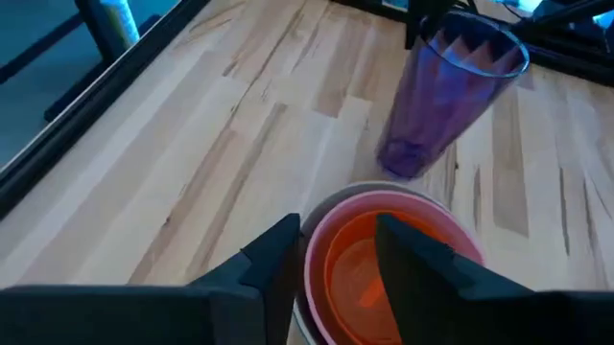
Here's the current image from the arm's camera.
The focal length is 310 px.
**Question:** From the wrist camera view, how far is the pink bowl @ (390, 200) from the fingertips?
**Answer:** 0.183 m.

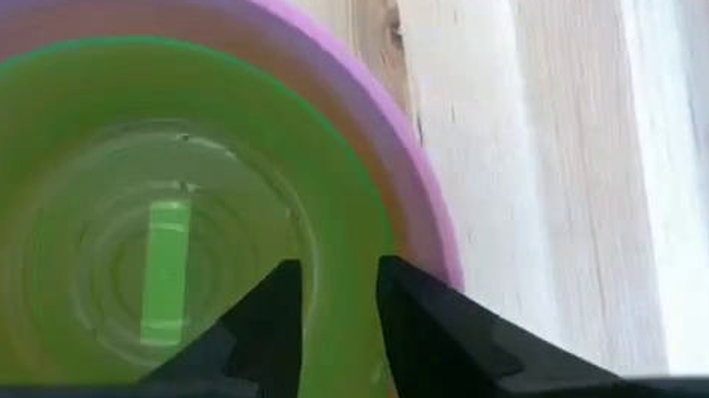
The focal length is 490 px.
**Question:** From the wrist camera view, how far is the green bowl @ (110, 181) from the fingertips?
**Answer:** 0.080 m.

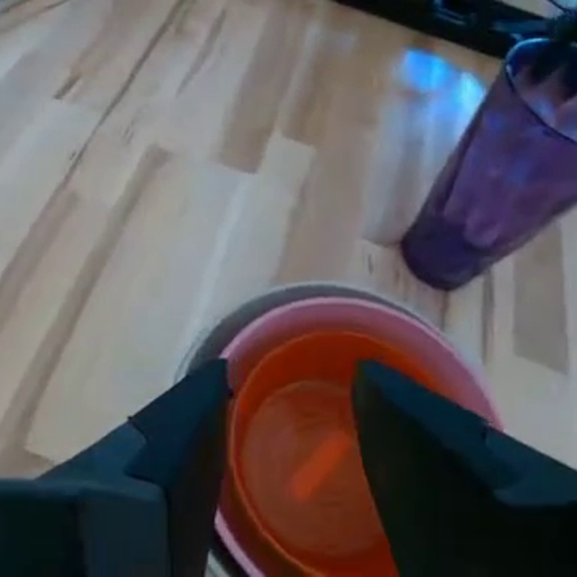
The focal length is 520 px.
**Question:** From the wrist camera view, how far is the pink bowl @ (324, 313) from the fingertips?
**Answer:** 0.168 m.

